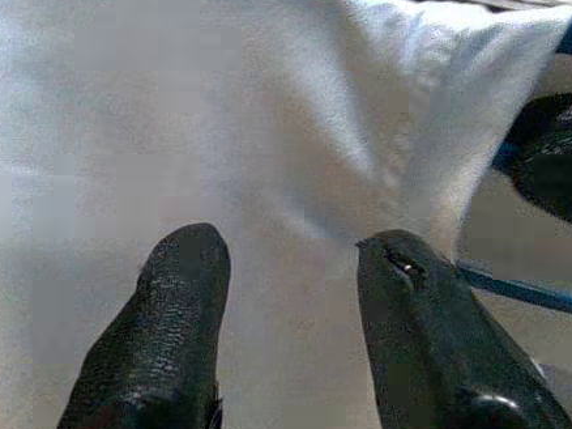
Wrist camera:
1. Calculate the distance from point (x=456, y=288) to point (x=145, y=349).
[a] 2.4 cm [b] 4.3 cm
[b]
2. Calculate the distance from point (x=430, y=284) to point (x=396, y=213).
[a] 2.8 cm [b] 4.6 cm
[b]
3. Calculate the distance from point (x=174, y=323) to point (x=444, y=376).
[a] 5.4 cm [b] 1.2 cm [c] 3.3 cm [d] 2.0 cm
[c]
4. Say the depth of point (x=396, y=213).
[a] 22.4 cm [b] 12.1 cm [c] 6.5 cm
[b]
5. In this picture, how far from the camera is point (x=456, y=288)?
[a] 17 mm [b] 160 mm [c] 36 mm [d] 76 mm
[d]
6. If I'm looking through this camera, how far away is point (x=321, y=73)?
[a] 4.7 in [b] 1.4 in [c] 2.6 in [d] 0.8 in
[a]
